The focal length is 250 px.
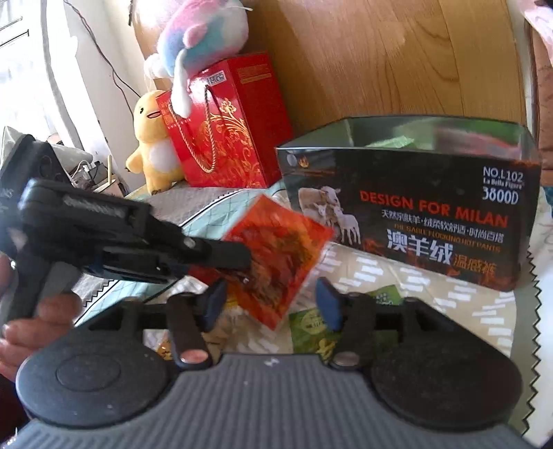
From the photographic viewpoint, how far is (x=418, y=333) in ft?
0.20

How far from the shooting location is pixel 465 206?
0.367 feet

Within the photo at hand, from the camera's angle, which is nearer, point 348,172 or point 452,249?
point 452,249

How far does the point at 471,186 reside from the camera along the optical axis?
0.10 meters

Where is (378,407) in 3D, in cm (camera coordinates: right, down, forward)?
(2.2, 3.7, 3.9)

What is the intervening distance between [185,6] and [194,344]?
0.40 m

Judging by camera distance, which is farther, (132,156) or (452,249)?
(132,156)

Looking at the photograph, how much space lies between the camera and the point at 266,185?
1.227 ft

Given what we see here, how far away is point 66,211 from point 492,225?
8.41 inches

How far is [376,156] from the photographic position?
14.4 cm

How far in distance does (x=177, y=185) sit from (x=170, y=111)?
0.17 metres

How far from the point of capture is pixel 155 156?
18.99 inches

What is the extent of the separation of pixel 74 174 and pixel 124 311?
2.717 feet

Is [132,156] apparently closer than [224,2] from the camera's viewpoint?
No

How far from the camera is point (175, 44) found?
0.27m

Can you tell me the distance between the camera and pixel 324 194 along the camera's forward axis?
195mm

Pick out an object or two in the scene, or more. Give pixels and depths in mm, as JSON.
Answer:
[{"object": "black box", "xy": [415, 221], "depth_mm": 144}, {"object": "green snack packet", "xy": [311, 325], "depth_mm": 147}, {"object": "red gift bag", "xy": [225, 131], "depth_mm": 360}]

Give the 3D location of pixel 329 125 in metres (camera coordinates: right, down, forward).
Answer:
(0.063, -0.101, 0.254)
